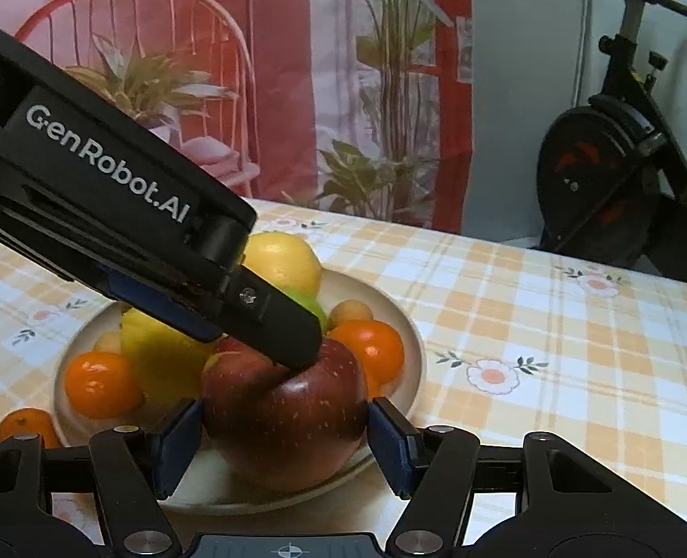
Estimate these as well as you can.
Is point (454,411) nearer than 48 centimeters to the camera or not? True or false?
true
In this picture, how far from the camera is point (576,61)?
around 130.7 centimeters
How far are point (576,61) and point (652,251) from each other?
around 71.2 centimeters
